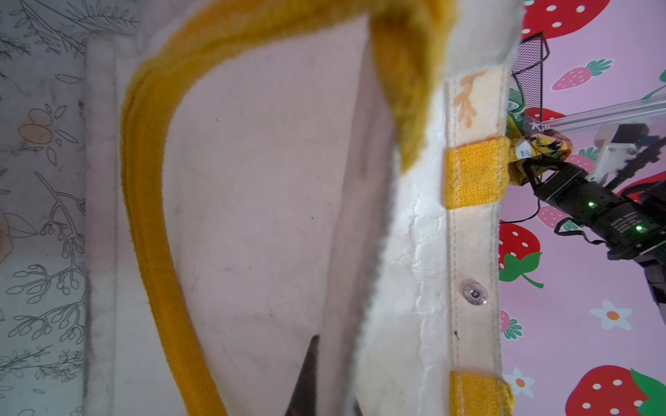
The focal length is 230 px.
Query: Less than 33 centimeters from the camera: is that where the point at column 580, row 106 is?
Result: No.
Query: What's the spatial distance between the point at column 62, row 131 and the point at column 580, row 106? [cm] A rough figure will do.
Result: Straight line: 101 centimeters.
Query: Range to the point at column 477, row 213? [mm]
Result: Maybe 129 millimeters.
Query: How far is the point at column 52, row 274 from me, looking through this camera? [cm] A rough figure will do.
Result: Somewhere near 14 centimeters.
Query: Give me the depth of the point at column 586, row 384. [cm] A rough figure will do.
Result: It's about 54 centimeters away.
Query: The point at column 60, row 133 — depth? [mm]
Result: The depth is 148 millimeters.
